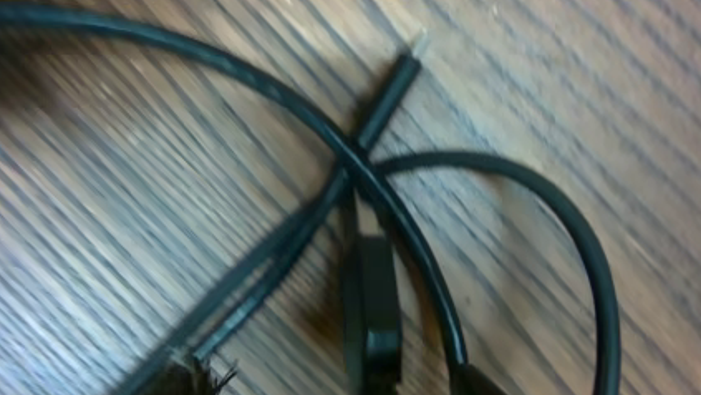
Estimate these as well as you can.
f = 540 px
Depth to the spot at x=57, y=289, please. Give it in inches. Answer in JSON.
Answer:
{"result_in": 4.9}
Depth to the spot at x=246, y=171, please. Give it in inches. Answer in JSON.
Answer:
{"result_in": 4.9}
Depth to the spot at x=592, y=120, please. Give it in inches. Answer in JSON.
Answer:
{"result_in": 5.0}
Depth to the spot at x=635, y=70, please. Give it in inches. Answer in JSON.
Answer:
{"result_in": 5.0}
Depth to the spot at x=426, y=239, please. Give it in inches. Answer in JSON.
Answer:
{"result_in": 5.0}
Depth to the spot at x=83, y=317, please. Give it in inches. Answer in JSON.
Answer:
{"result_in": 5.0}
